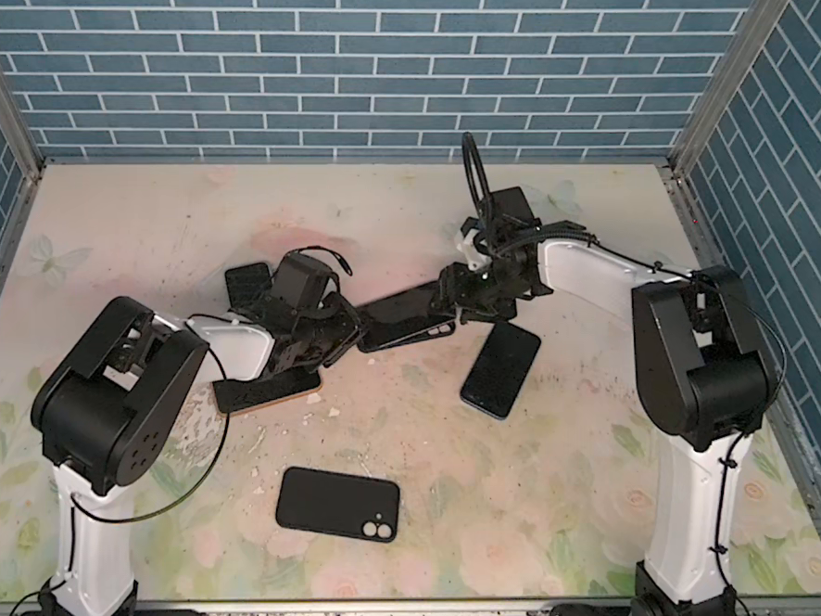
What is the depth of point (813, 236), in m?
0.939
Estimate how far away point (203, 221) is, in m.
1.159
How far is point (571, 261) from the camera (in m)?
0.708
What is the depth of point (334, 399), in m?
0.944
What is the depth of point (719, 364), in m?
0.566
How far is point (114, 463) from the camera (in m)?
0.509
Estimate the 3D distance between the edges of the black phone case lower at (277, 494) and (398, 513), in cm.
15.3
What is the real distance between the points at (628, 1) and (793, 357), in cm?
57.5
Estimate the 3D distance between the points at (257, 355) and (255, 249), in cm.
41.6
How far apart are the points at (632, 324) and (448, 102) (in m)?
0.652
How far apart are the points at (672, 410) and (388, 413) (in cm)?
43.5
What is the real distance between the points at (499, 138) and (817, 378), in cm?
59.8
